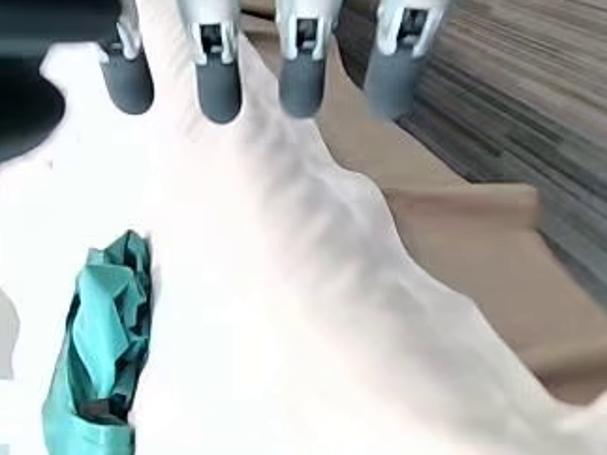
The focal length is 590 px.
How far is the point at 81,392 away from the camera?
1.901 feet

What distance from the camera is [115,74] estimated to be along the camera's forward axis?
16.4 centimetres

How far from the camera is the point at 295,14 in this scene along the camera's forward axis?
160 mm

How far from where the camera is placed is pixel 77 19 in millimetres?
63

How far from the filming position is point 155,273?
0.571 meters

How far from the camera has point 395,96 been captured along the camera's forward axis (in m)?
0.176

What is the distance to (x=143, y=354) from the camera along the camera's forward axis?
22.39 inches

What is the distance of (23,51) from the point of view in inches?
2.50

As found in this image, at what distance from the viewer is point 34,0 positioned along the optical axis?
0.187 feet
